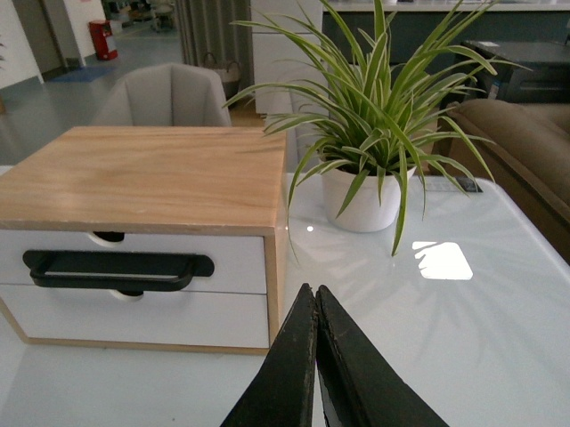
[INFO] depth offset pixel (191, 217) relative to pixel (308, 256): -277mm
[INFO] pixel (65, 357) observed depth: 456mm
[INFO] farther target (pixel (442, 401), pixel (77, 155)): Pixel (77, 155)
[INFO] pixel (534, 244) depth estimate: 664mm
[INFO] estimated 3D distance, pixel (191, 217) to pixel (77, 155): 252mm
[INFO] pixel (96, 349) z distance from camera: 466mm
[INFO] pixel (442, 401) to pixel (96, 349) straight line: 440mm
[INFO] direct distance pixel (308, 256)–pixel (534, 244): 432mm
